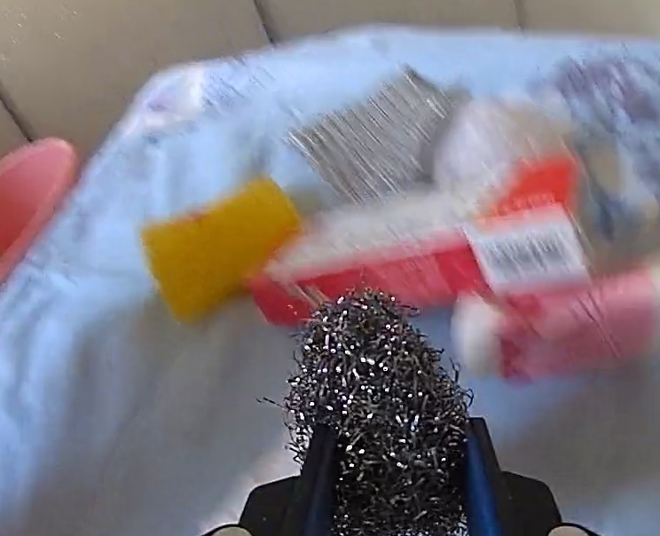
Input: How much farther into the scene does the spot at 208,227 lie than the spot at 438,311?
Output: 51 mm
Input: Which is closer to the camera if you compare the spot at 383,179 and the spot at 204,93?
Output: The spot at 383,179
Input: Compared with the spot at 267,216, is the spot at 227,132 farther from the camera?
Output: Yes
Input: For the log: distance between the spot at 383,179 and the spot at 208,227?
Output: 91 mm
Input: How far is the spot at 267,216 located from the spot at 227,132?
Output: 124 mm
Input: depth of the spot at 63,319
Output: 300 mm
